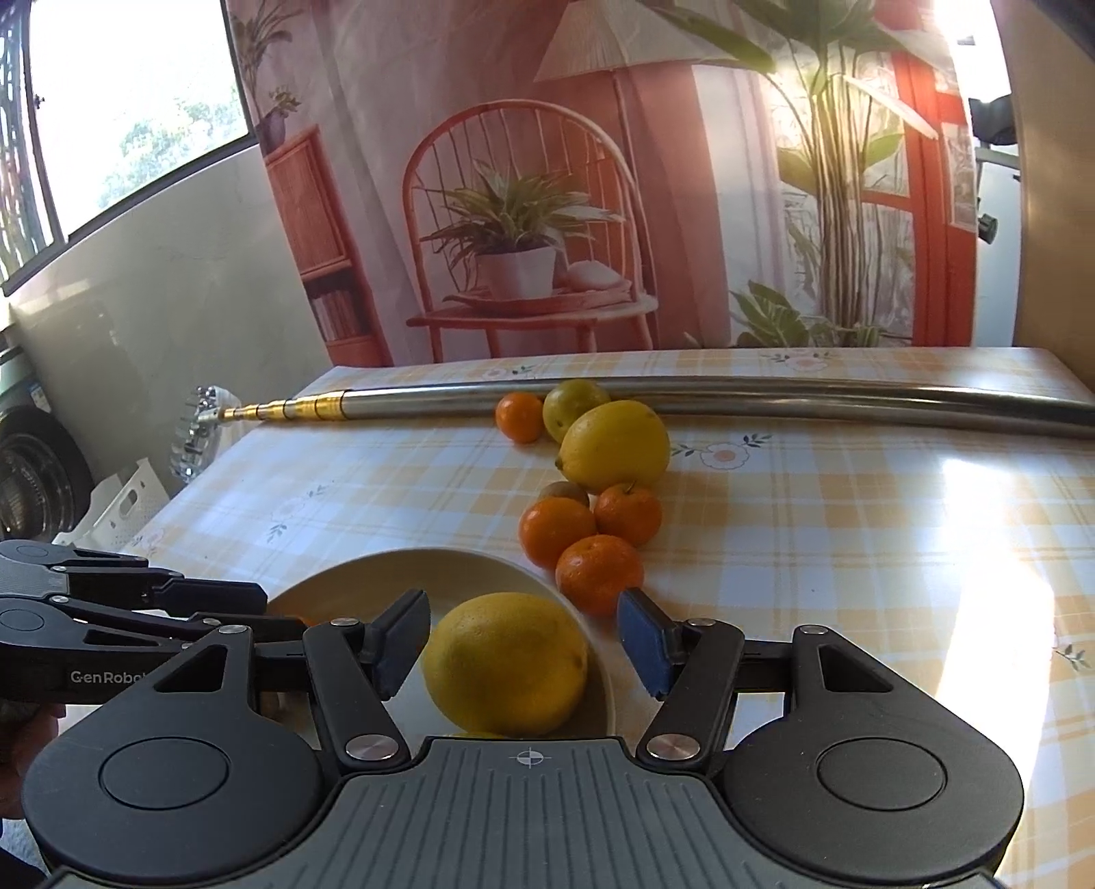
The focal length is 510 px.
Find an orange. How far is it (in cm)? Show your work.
Pixel: (553, 523)
Edges: (525, 552), (580, 505)
Size in pixels = √((580 - 525)² + (552 - 505)²) = 72 px
Real size ≈ 3.6 cm
Depth = focal length · real size / size in pixels = 510 · 3.6 / 72 = 25.5 cm
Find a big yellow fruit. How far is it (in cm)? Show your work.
Pixel: (617, 442)
Edges: (560, 452), (668, 440)
Size in pixels = √((668 - 560)² + (452 - 440)²) = 109 px
Real size ≈ 6.1 cm
Depth = focal length · real size / size in pixels = 510 · 6.1 / 109 = 28.5 cm
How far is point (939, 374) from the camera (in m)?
0.327
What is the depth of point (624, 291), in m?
0.740
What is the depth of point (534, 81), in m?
0.572
